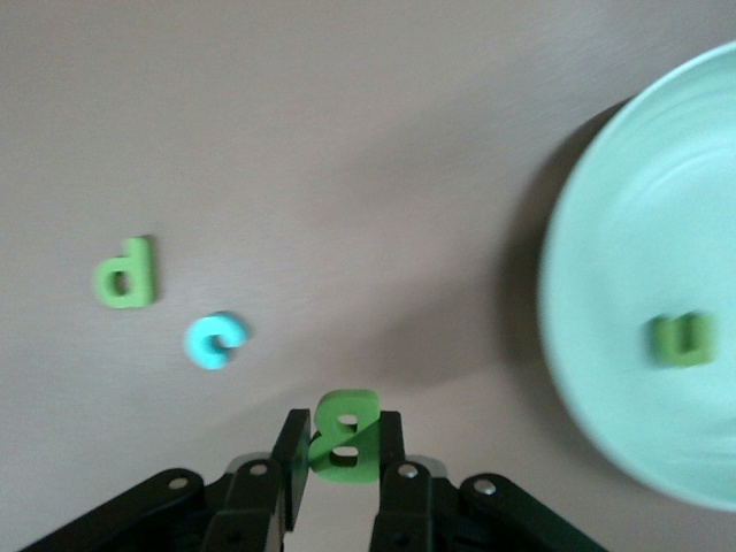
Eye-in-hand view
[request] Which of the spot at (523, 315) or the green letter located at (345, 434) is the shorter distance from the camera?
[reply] green letter located at (345, 434)
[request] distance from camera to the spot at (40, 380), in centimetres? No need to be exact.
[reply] 21
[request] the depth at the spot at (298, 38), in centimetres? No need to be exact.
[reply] 20
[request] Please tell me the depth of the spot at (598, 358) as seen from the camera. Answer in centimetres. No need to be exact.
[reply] 20
